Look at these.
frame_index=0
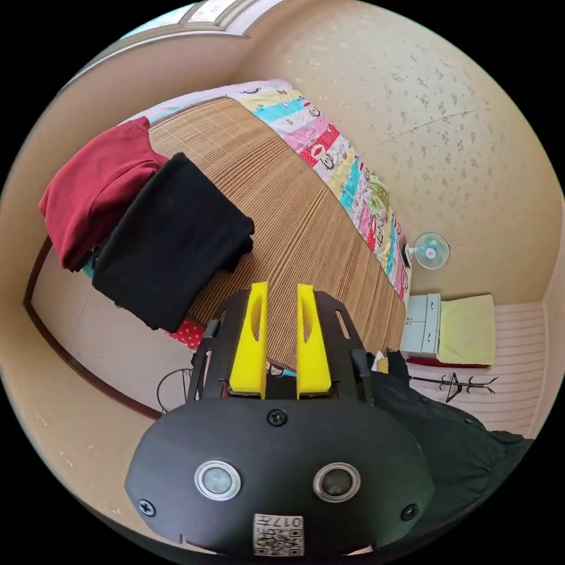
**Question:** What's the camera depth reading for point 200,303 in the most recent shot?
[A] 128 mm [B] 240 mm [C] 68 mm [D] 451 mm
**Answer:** [D] 451 mm

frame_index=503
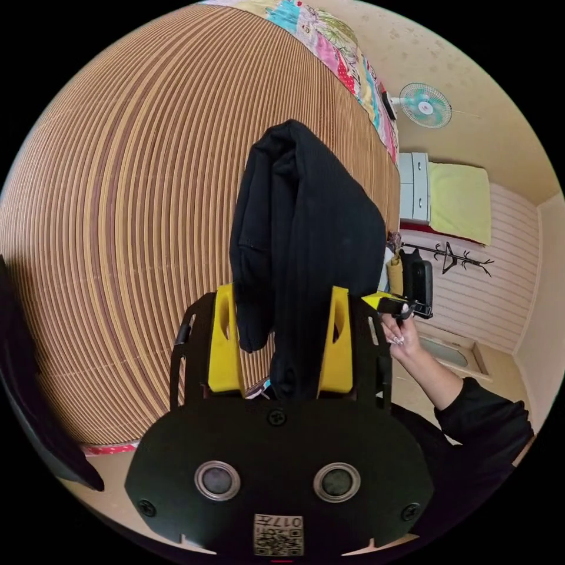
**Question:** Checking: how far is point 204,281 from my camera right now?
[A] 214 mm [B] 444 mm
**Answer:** [A] 214 mm

